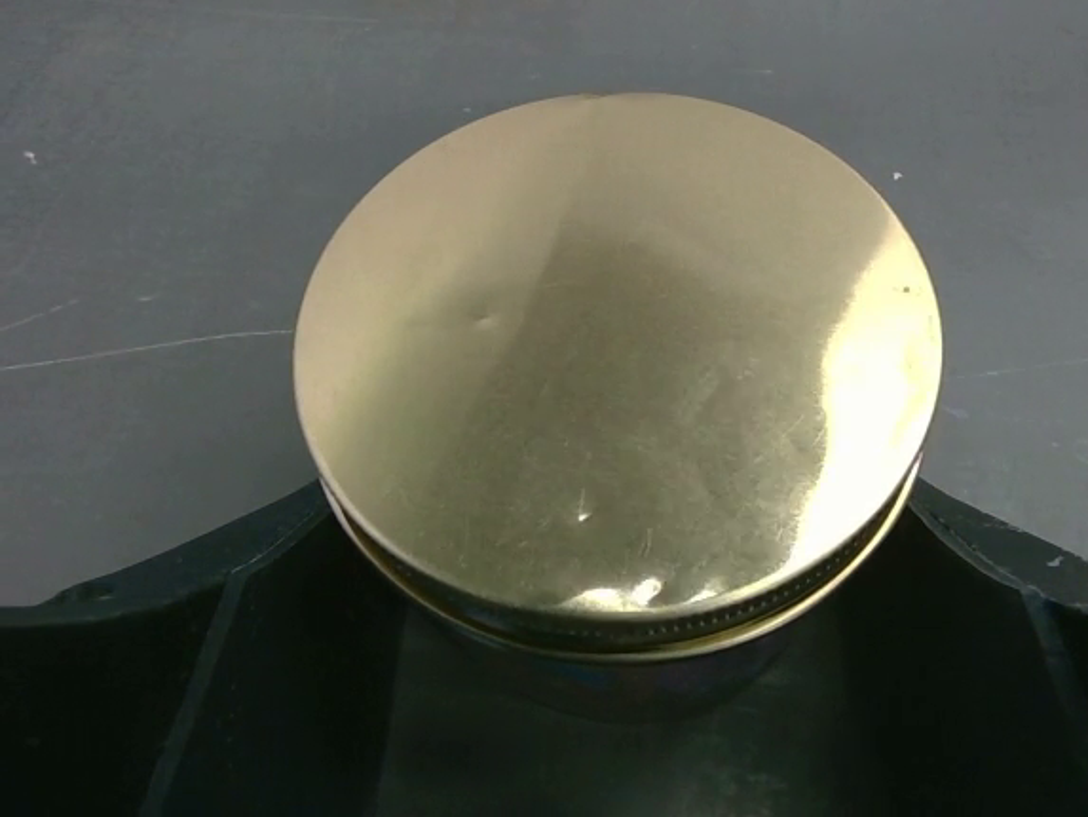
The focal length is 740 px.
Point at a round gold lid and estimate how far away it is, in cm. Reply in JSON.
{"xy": [618, 342], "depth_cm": 9.0}
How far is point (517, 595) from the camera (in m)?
0.075
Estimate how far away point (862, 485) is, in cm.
8.0
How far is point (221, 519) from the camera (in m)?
0.147
